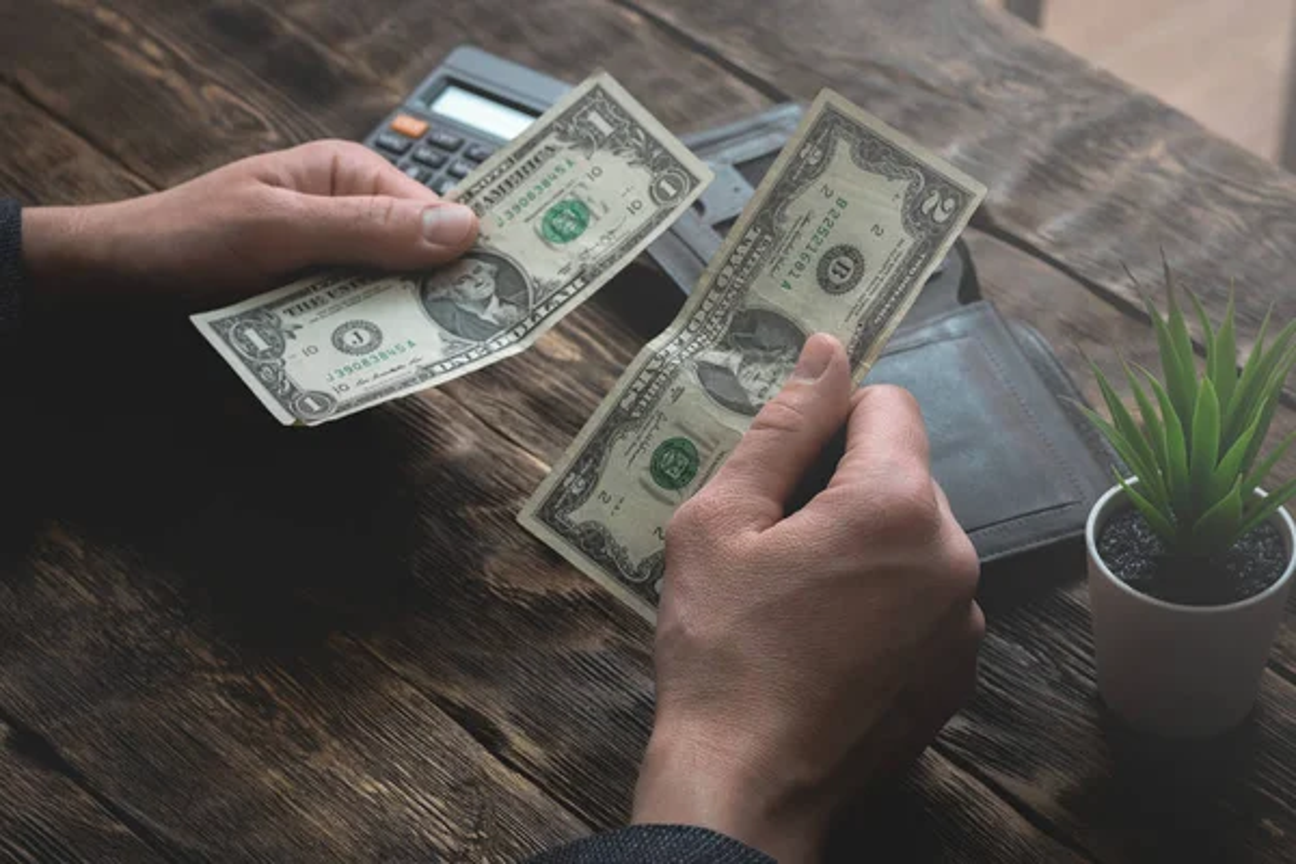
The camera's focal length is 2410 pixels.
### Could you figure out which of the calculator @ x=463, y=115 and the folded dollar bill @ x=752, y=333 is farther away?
The calculator

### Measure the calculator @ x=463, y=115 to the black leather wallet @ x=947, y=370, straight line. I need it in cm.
21.7 centimetres

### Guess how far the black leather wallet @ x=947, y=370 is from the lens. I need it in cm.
73.1 centimetres

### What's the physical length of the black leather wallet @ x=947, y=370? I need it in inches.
6.4 inches

